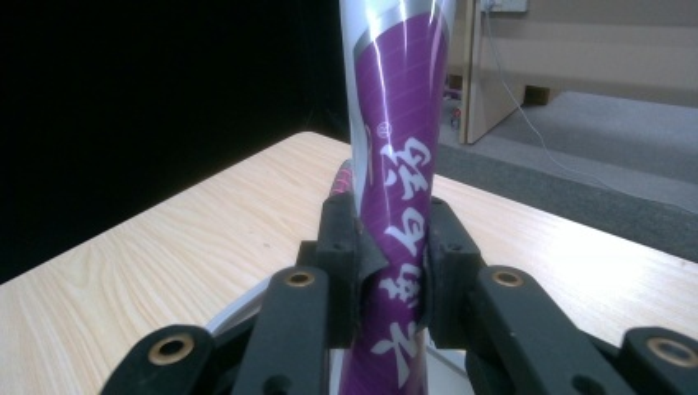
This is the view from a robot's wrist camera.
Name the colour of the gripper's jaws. The gripper's jaws are black.
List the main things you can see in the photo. A gripper holding a shiny item with Chinese characters, a wood-grain tabletop, a carpeted floor, a thin cable and a pale panel in the background.
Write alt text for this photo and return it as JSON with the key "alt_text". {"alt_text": "A black gripper holds a shiny purple and white item with white Chinese characters above a light wood-grain tabletop."}
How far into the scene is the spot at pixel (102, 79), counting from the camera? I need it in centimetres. 47.4cm
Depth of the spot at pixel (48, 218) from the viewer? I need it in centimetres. 47.4cm
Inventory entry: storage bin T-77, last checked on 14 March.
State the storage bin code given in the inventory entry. The storage bin code is T-77.
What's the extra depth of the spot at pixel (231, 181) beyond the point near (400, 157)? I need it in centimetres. 39.8cm
